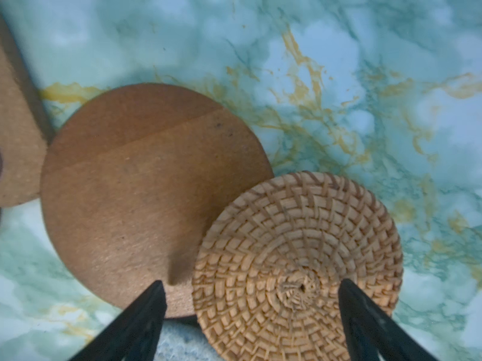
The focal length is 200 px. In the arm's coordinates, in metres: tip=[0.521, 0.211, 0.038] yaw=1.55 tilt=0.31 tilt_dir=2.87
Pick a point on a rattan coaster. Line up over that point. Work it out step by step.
Rattan coaster: pixel (297, 249)
Going straight down, the gripper lands at: (247, 287)
Error right in the picture ≈ 0.024 m
Error up in the picture ≈ 0.017 m
Picture right, in the arm's axes = (cos(yaw), sin(yaw)) = (cos(1.55), sin(1.55)) = (0.021, 1.000)
Picture up, in the arm's axes = (-sin(yaw), cos(yaw)) = (-1.000, 0.021)
Move = error right · picture right + error up · picture up = 0.024 · (0.021, 1.000) + 0.017 · (-1.000, 0.021) = (-0.016, 0.024) m
New position = tip + move = (0.521, 0.211) + (-0.016, 0.024) = (0.505, 0.235) m
Length of the move = √((-0.016)² + 0.024²) = 0.029 m
Lined up already (within 0.02 m)? 0.029 ≥ 0.02, so no
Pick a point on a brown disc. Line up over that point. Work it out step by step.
Brown disc: pixel (146, 200)
Going straight down, the gripper lands at: (247, 287)
Error right in the picture ≈ -0.048 m
Error up in the picture ≈ 0.038 m
Picture right, in the arm's axes = (cos(yaw), sin(yaw)) = (cos(1.55), sin(1.55)) = (0.021, 1.000)
Picture up, in the arm's axes = (-sin(yaw), cos(yaw)) = (-1.000, 0.021)
Move = error right · picture right + error up · picture up = -0.048 · (0.021, 1.000) + 0.038 · (-1.000, 0.021) = (-0.039, -0.047) m
New position = tip + move = (0.521, 0.211) + (-0.039, -0.047) = (0.482, 0.164) m
Length of the move = √((-0.039)² + (-0.047)²) = 0.061 m
Lined up already (within 0.02 m)? 0.061 ≥ 0.02, so no
